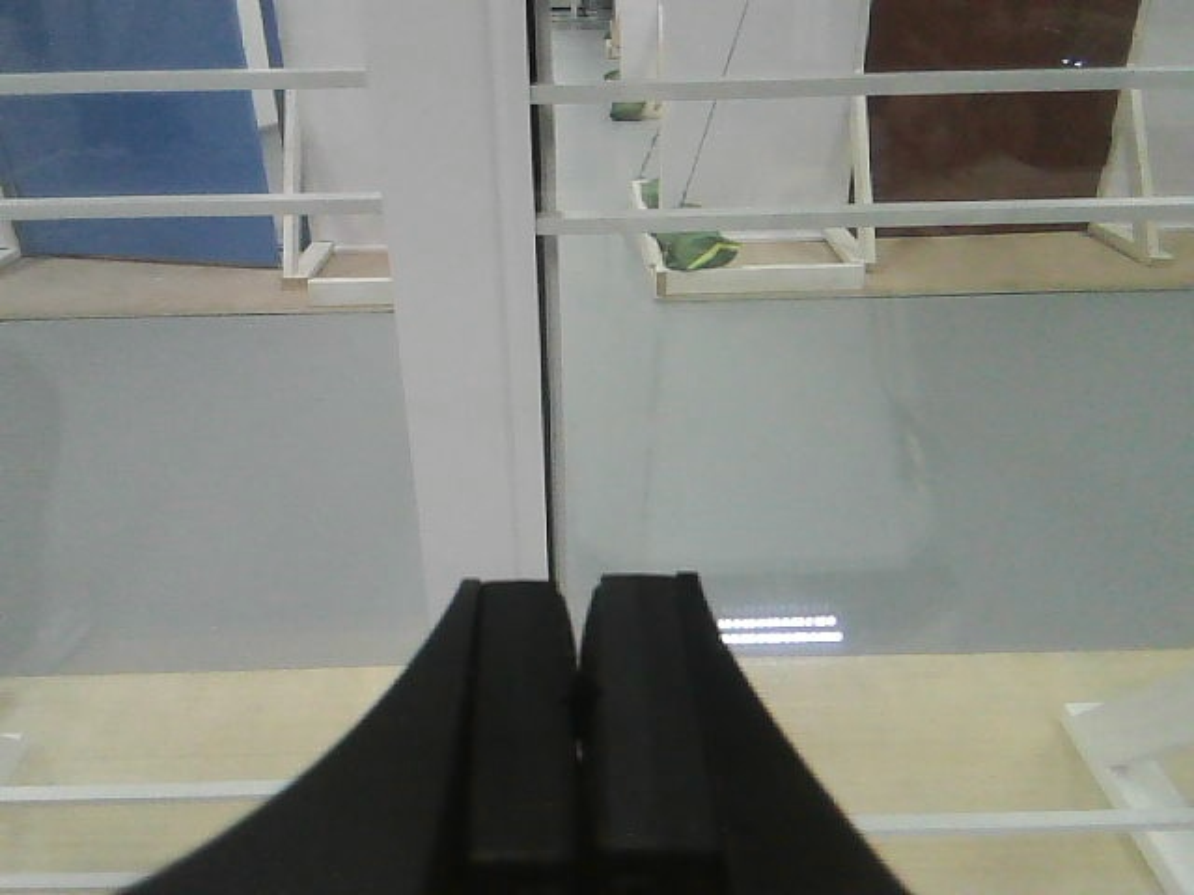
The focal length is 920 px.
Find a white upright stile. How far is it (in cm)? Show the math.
Location: (469, 280)
Opposite edges: (394, 308), (535, 302)
Apparent size = √((535 − 394)² + (308 − 302)²) = 141 px
Actual size ≈ 8.0 cm
Distance = focal length × actual size ÷ apparent size = 920 × 8.0 ÷ 141 = 52.2 cm
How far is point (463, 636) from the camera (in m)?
0.10
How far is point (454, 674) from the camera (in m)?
0.10
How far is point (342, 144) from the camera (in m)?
0.50
